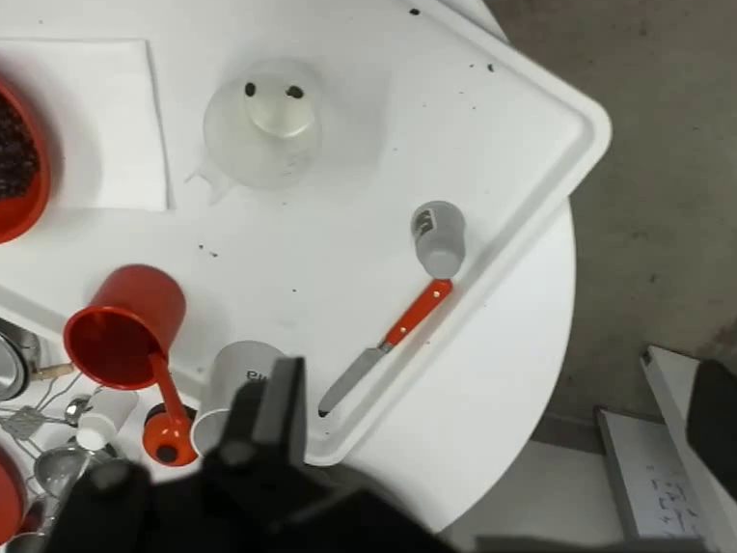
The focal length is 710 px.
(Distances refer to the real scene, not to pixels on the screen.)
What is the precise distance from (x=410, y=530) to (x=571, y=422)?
1.80 meters

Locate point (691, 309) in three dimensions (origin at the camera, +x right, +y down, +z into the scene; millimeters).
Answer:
(793, 82, 1748)

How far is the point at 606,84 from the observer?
1.49 metres

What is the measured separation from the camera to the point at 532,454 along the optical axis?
154.7 centimetres

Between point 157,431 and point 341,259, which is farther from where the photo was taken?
point 157,431

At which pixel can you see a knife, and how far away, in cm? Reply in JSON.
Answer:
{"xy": [409, 317], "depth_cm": 64.8}

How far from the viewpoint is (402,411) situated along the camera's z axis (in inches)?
28.10

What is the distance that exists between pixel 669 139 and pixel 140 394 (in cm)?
127.2

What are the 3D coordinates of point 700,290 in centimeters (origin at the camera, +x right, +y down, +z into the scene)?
(80.3, 3.4, 171.9)

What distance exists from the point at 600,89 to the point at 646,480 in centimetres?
83.9

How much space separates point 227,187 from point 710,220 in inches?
53.91

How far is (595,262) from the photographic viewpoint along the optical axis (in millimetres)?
1698

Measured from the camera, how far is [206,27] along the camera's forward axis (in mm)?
532

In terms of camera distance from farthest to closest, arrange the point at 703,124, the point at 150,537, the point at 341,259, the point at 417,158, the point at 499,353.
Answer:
the point at 703,124
the point at 499,353
the point at 341,259
the point at 417,158
the point at 150,537

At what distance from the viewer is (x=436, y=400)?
0.70 meters

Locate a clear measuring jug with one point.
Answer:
(264, 138)

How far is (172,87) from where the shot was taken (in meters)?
0.56

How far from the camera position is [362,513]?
0.302 feet

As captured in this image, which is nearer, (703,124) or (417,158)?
(417,158)

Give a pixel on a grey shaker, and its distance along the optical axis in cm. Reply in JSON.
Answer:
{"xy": [441, 235], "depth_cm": 56.1}
